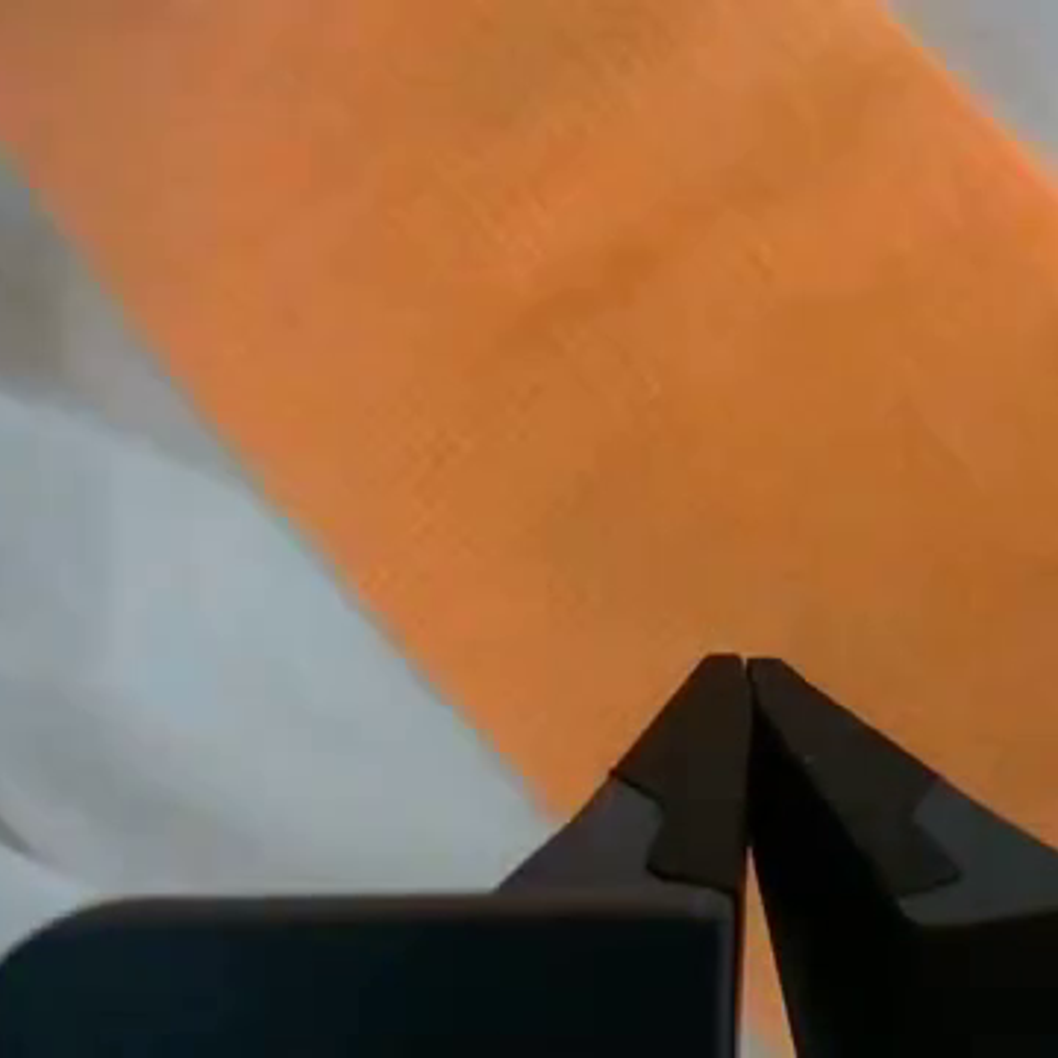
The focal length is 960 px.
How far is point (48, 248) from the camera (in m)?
0.141
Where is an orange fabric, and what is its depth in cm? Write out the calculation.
Position in the image: (636, 312)
Edges: (467, 710), (1032, 167)
Span in pixels = √((1032 − 467)² + (710 − 167)²) = 784 px
True span ≈ 9.9 cm
Distance from the camera = focal length × true span / span in pixels = 960 × 9.9 / 784 = 12.1 cm
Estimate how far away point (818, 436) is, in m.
0.111
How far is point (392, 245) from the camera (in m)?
0.121
